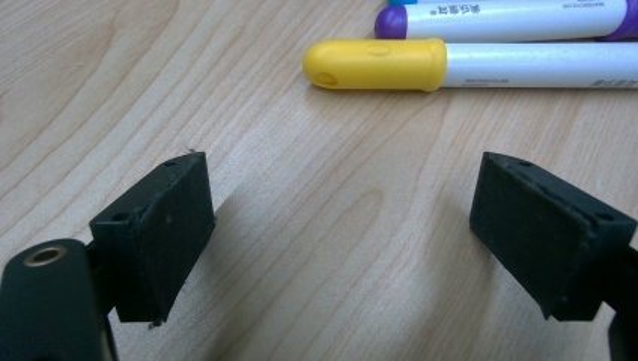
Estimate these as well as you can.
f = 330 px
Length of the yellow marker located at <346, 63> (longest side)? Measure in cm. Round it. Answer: 5
